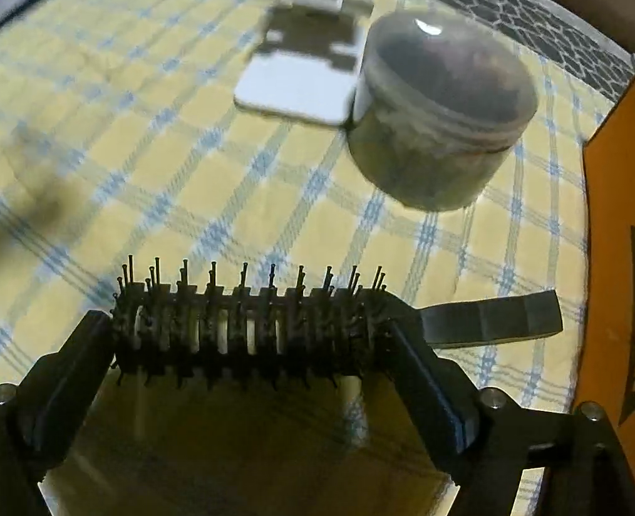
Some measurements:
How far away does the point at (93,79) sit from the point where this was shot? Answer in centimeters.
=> roughly 18.8 cm
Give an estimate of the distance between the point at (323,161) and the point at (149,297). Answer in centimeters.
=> roughly 10.6 cm
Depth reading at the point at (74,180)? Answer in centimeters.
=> roughly 15.8 cm
